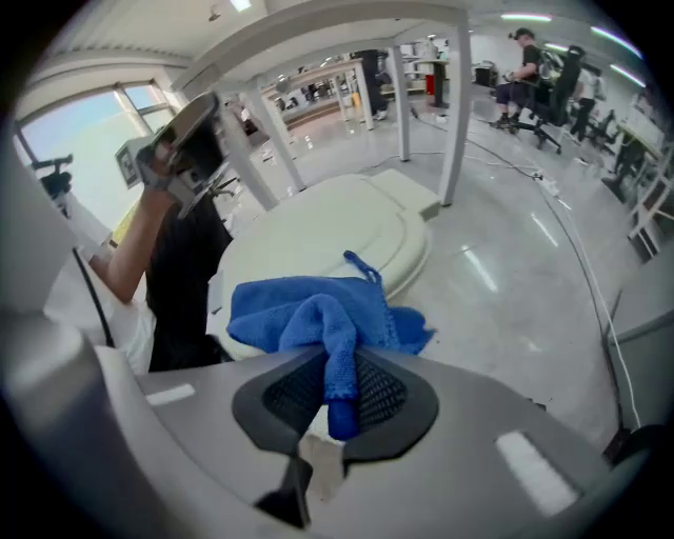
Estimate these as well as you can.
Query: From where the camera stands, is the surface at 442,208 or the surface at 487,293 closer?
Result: surface at 487,293
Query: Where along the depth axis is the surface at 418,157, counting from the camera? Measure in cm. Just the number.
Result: 88.3
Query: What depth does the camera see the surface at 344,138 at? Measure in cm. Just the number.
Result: 141.0
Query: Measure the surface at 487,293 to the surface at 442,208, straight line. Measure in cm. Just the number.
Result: 40.8
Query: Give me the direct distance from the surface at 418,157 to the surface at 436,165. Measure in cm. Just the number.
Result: 16.0
